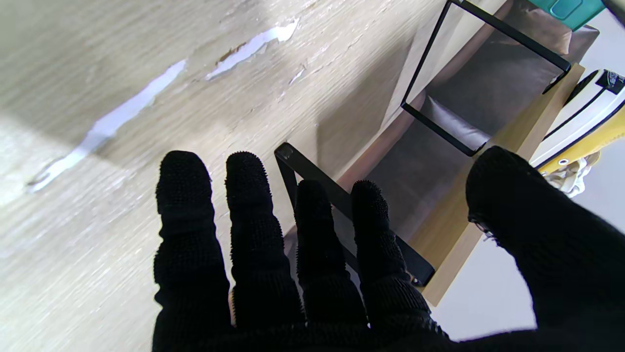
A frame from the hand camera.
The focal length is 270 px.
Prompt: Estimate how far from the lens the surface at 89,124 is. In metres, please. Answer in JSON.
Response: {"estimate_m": 0.09}

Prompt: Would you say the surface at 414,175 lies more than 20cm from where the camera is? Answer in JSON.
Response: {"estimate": true}

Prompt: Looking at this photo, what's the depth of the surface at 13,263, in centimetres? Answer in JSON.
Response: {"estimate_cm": 10}

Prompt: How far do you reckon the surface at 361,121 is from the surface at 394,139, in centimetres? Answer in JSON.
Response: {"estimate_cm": 18}

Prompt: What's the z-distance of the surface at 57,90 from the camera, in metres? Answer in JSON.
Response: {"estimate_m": 0.08}

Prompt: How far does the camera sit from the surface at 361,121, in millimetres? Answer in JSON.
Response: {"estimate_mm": 361}

